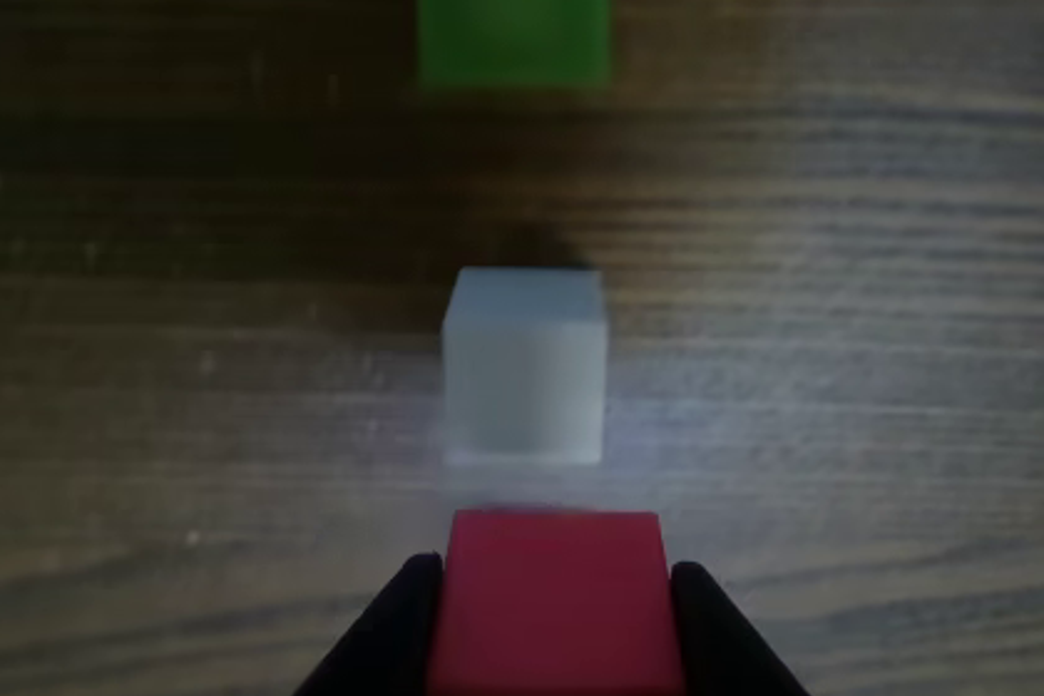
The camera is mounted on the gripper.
Should the white cube @ (530, 364) go down or up in the frame in order to reach the red cube @ (555, 620)? Down.
Using the white cube @ (530, 364) as the baseline, is the red cube @ (555, 620) farther from the camera or closer to it? Closer.
Is the 4 cm opening of the gripper too small for the white cube @ (530, 364)? Write 1 for yes and 0 for no. 0
